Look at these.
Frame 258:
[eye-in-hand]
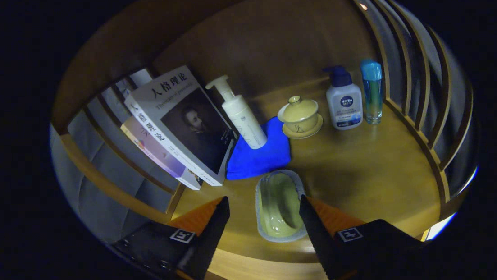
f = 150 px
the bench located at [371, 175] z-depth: 15.1cm
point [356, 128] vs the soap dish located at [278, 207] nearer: the soap dish located at [278, 207]
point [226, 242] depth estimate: 18.3cm
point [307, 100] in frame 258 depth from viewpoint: 26.0cm
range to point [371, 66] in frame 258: 13.4cm
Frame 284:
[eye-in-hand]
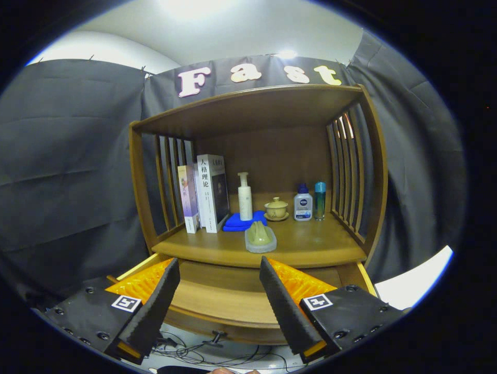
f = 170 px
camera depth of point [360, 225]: 36.3cm
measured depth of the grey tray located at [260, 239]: 35.6cm
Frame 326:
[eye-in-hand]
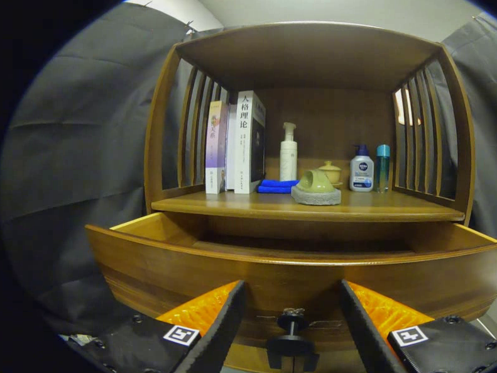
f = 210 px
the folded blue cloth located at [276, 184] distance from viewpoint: 44.3cm
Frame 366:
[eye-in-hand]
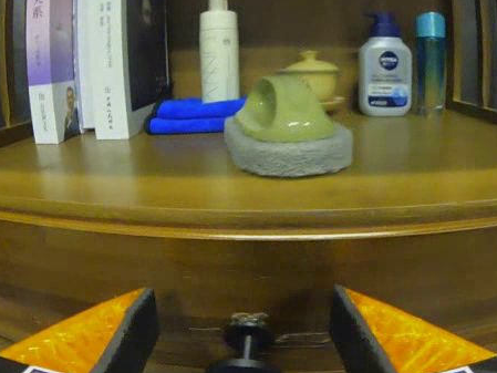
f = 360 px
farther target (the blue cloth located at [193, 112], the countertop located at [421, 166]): the blue cloth
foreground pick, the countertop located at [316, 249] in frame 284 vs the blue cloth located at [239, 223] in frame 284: the countertop
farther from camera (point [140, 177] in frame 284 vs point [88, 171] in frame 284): point [88, 171] in frame 284
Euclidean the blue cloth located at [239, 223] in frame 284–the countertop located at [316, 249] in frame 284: 24.8cm
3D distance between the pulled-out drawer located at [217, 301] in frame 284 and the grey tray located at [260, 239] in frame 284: 19.3cm
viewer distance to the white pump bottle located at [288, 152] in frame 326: 49.5cm
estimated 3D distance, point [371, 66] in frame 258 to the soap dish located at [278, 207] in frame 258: 26.2cm
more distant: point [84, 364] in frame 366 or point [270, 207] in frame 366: point [270, 207] in frame 366
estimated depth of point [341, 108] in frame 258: 20.7cm
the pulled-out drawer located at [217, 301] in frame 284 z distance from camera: 29.0cm
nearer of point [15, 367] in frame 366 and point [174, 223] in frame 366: point [15, 367] in frame 366
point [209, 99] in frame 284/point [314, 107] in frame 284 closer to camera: point [209, 99] in frame 284
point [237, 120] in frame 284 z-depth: 45.6cm
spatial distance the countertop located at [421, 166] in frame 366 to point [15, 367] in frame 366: 23.2cm
